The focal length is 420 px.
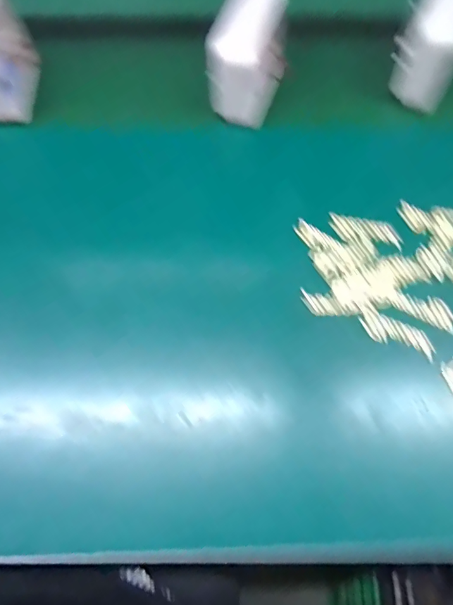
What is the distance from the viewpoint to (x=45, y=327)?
621 mm

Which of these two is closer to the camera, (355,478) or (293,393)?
(355,478)

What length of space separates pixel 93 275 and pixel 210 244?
0.621 ft

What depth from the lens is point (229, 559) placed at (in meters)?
0.327

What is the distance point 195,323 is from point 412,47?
48.5cm

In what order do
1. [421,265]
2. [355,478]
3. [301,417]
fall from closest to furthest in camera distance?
[421,265] → [355,478] → [301,417]

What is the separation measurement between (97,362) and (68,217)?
9.22 inches

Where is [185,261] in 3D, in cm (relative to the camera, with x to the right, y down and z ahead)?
(-6.6, -6.7, 67.8)

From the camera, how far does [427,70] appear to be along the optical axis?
474 millimetres

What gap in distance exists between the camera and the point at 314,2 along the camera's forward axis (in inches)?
27.45

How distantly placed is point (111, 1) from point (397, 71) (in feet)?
1.730

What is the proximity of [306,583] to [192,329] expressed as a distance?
21.99 inches

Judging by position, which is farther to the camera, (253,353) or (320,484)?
(253,353)

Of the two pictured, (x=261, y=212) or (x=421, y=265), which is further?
(x=261, y=212)

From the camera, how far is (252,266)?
2.301ft

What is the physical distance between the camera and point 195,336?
0.712 meters

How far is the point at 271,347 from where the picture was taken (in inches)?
28.14

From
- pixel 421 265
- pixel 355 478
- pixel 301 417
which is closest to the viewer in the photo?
pixel 421 265

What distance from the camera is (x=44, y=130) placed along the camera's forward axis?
0.509 meters

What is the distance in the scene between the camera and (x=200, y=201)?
0.640m

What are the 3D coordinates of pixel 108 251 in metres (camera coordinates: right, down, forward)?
(-0.175, -0.076, 0.623)

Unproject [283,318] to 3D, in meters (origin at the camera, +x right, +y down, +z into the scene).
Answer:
(0.098, 0.027, 0.711)

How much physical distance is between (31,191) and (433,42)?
0.495 m
